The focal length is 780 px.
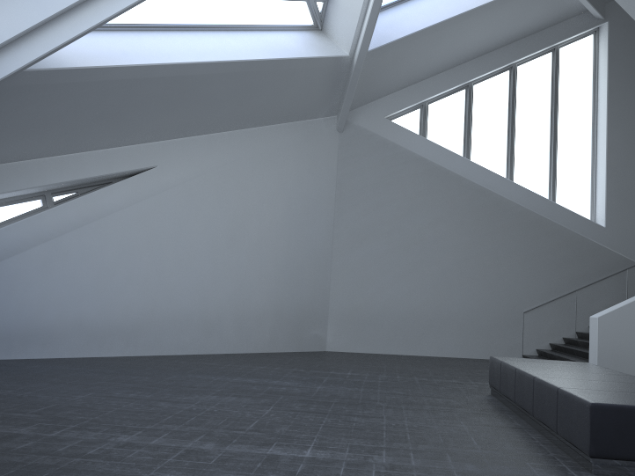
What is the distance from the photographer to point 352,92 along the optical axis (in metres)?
18.9

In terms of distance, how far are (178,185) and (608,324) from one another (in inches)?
334

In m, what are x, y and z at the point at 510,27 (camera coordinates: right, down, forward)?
(5.14, -5.60, 20.53)

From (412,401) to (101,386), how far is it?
13.2 ft

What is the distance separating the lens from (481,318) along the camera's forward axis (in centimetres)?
2048

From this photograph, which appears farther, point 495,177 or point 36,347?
point 495,177

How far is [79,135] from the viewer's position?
537 inches

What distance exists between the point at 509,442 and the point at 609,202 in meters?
15.3

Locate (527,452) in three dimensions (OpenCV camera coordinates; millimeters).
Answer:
(1908, 1948, 7204)

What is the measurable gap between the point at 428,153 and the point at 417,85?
1838mm

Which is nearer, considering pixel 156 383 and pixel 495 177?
pixel 156 383

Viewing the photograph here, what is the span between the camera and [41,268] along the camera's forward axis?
13076mm

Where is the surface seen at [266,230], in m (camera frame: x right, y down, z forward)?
(-1.15, -0.16, 17.76)

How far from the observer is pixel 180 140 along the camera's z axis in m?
15.9

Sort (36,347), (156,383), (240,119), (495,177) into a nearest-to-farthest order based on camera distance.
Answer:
(156,383) → (36,347) → (240,119) → (495,177)

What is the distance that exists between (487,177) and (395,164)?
8.45 ft

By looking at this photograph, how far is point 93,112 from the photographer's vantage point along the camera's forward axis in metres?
13.4

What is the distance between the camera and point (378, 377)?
44.7ft

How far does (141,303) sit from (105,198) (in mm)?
2130

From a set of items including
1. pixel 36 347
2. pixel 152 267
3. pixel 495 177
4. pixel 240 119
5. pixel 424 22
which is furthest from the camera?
pixel 495 177

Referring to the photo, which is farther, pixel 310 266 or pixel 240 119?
pixel 310 266

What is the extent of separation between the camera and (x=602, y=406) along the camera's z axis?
641 cm

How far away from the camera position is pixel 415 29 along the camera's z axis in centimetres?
1876
